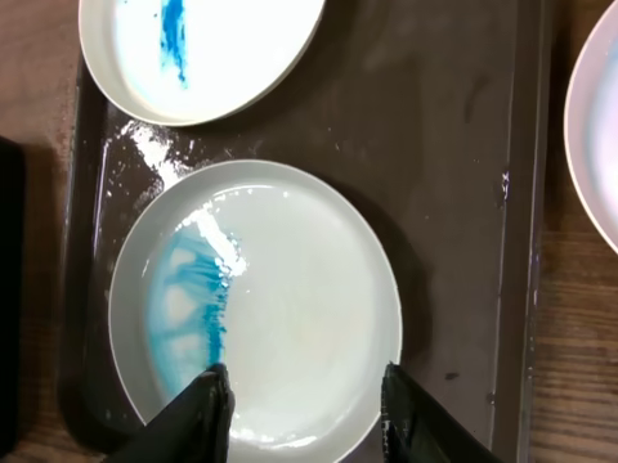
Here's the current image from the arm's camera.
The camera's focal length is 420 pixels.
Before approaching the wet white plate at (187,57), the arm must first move eight centimetres left and six centimetres up.
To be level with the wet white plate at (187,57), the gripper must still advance twenty-three centimetres.
